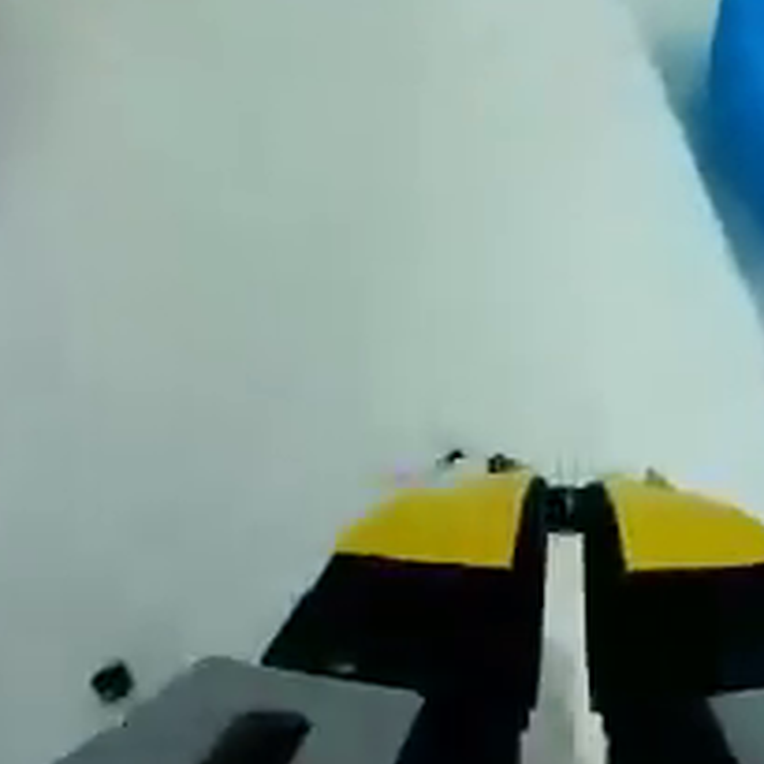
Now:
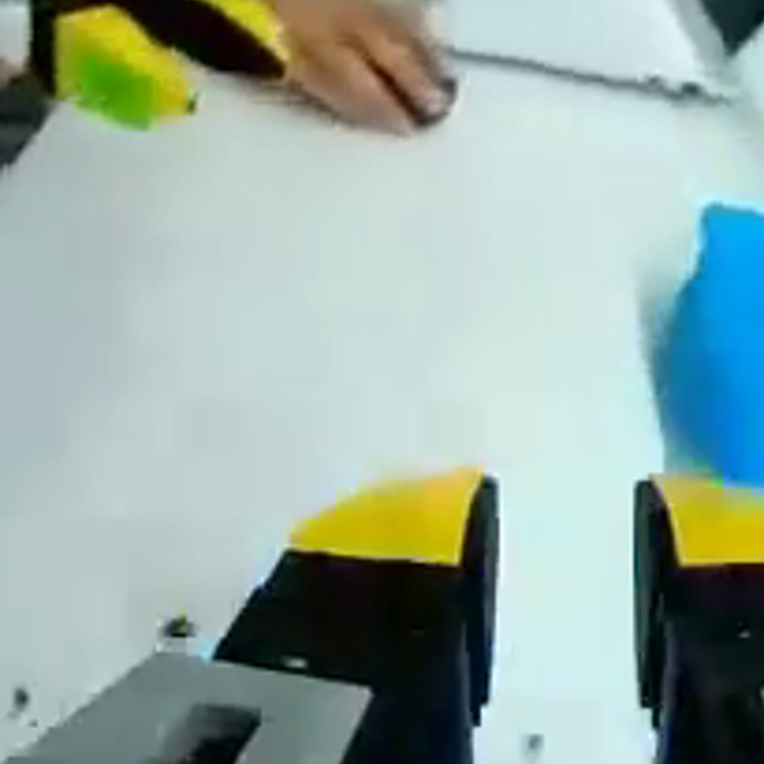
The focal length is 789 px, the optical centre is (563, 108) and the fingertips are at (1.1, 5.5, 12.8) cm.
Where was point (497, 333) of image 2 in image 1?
[483, 131]
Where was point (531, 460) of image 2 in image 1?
[557, 289]
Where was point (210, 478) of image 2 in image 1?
[198, 384]
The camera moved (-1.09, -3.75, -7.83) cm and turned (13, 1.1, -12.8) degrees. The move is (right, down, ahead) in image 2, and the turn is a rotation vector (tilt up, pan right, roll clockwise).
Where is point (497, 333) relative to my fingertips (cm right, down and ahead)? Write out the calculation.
Match in image 1: (483, 131)
Lens distortion: small
Corrected for the turn = (483, 131) rotated by (-13, -1.1, 12.8) degrees = (441, 292)
Shift in x = 441 - 497 = -56 px
Pixels from centre = 441 - 563 = -122 px
Depth = (focal length * move right - pixels from centre * move ahead) / shift = (789 * (-1.09) - (-122) * (-7.83)) / (-56) = (-860.01 - 955.26) / (-56) = -1815.27 / (-56) = 32.4 cm
Right of the camera: about -2.8 cm
Down from the camera: about 9.6 cm
From the fingertips = (right, down, depth) - fingertips = (-2.8, 9.6, 32.4) - (1.1, 5.5, 12.8) = (-3.9, 4.1, 19.6) cm
Between the fingers? no
